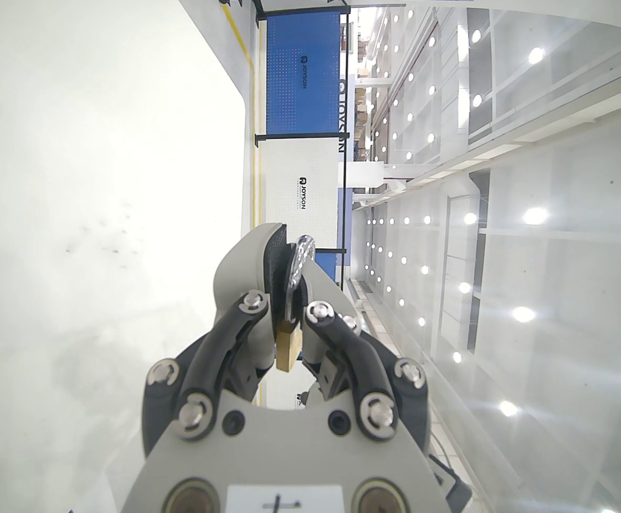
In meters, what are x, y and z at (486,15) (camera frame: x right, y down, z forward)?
(3.864, -5.221, 5.012)

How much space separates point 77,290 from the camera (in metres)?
0.210

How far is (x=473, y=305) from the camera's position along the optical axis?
6780mm

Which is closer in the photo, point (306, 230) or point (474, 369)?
point (306, 230)

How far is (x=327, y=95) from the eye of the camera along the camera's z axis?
2.947 meters

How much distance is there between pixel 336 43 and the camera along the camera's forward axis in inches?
112.44

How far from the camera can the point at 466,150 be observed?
6501 mm

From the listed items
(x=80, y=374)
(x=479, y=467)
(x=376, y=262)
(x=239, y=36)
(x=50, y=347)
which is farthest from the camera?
(x=376, y=262)

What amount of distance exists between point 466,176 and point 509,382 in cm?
505.6

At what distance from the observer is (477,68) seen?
5.779m

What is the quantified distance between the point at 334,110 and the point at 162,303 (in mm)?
3234

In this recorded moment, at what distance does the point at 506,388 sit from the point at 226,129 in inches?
290.02

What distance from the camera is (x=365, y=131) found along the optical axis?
9.463 meters

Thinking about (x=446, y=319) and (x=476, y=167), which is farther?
(x=446, y=319)

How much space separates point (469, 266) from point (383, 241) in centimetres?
390.9

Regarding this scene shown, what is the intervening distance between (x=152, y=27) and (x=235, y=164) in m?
0.343

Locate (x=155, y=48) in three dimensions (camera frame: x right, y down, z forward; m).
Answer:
(-0.189, -0.256, 0.273)

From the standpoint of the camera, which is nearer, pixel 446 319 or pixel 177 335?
pixel 177 335

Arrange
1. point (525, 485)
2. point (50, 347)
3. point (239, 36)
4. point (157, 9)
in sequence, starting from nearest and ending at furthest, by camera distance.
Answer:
1. point (50, 347)
2. point (157, 9)
3. point (239, 36)
4. point (525, 485)

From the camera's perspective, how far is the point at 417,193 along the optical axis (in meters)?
8.760

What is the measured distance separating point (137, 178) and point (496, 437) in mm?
8034

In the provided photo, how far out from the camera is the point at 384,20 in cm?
782.2

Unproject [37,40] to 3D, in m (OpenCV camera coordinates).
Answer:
(-0.202, -0.161, 0.144)
